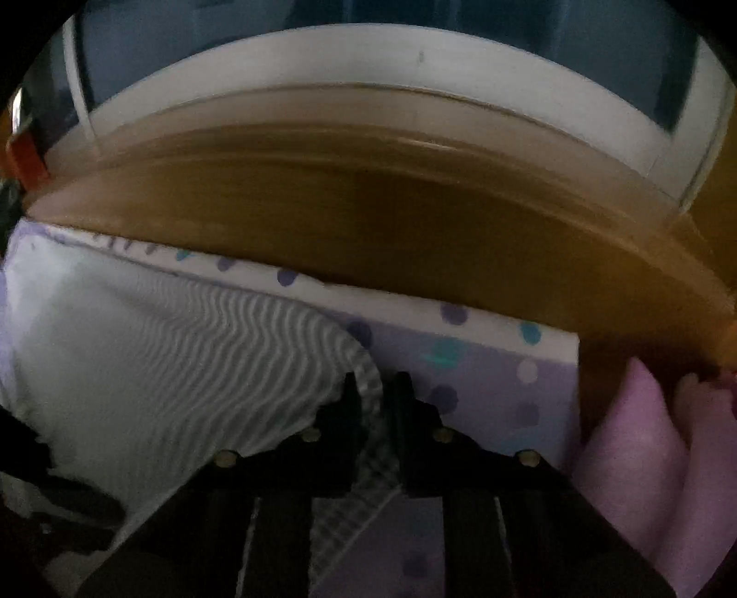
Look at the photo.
Does the gap between the lens and the purple polka-dot sheet seen at (x=484, y=377) exceed 200 mm?
(A) Yes
(B) No
=> (B) No
How far away does the garment seen at (x=184, y=359) sit from the point where this was shot?
(A) 67 mm
(B) 125 mm
=> (B) 125 mm
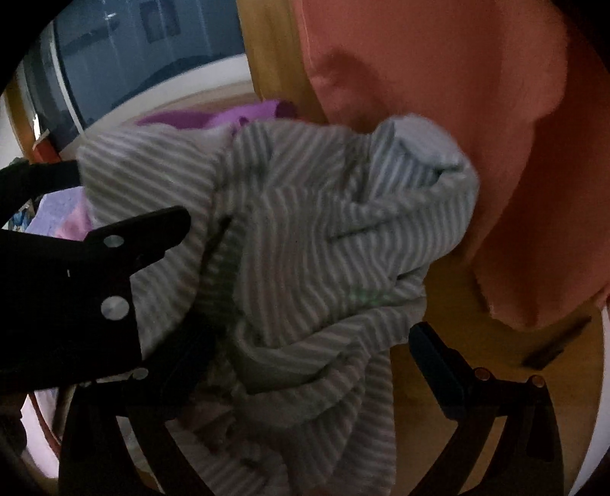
Does the gap between the lens and the spot at (x=174, y=85) exceed 100 mm?
(A) No
(B) Yes
=> (B) Yes
How far away does the spot at (x=172, y=74) sit from the point where this was shot?
(A) 49 mm
(B) 226 mm
(C) 106 mm
(D) 484 mm
=> (B) 226 mm
